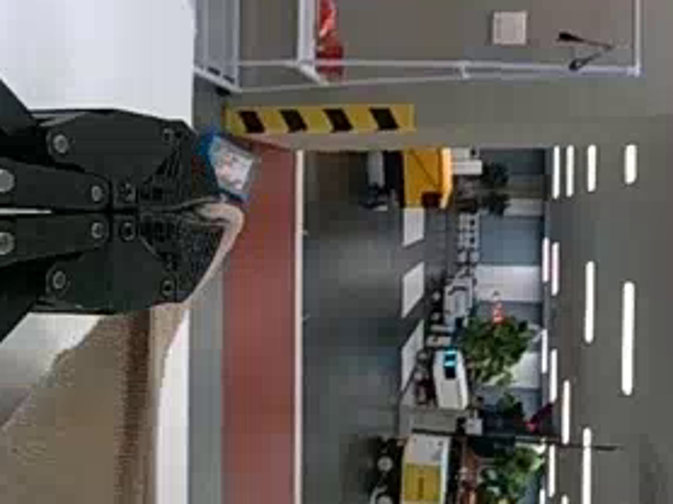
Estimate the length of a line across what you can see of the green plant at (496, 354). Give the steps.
Real size ~ 109.6 cm
Endpoints: (496, 323), (496, 384)
Apparent size = 384 - 323 = 61 px
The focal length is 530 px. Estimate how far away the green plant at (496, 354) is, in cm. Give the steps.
Distance = focal length * real size / apparent size = 530 * 109.6 / 61 = 952.3 cm
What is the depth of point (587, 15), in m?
1.918
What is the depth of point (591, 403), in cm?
812.4
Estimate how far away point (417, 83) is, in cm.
202.1
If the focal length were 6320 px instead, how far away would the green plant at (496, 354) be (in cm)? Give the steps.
Distance = focal length * real size / apparent size = 6320 * 109.6 / 61 = 11355.3 cm
